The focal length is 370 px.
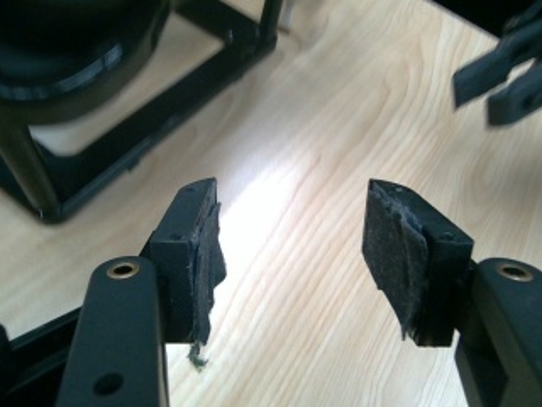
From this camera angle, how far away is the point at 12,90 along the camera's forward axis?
142 mm

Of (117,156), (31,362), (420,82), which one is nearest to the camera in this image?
(31,362)

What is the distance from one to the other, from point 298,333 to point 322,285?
0.036 meters

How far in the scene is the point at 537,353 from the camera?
2.05 inches

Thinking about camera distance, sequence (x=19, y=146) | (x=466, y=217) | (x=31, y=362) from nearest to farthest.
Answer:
1. (x=31, y=362)
2. (x=19, y=146)
3. (x=466, y=217)

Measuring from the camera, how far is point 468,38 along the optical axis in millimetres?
462

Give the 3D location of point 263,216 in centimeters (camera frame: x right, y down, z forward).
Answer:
(-0.6, 0.9, 26.3)

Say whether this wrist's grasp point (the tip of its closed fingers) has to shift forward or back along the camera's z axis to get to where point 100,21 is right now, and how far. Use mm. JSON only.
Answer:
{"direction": "forward", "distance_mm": 43}

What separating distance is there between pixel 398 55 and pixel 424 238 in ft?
1.265

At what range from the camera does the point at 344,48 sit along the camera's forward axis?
1.281 ft

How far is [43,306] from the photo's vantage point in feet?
0.655

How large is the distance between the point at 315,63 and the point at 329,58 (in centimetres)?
2.0

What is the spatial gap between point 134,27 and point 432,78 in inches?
13.19

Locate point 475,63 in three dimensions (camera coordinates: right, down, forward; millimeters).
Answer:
(139, -95, 254)

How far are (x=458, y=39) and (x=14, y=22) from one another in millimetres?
474

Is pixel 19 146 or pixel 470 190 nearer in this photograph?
pixel 19 146

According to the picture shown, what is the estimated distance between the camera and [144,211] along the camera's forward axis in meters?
0.244

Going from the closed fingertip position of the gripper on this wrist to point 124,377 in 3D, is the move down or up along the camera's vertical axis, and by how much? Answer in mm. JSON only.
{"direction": "down", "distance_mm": 21}

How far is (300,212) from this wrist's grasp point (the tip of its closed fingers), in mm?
161

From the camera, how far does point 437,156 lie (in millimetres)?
337

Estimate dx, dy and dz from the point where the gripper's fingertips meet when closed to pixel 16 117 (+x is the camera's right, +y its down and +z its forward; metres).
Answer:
(-0.112, -0.038, 0.037)

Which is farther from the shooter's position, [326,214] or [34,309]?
[326,214]

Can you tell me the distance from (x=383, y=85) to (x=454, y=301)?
1.097 ft

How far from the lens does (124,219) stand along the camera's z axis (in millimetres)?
237

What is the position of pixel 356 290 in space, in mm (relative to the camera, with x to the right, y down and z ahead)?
(57, 59, 251)

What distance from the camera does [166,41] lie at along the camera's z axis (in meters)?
0.334
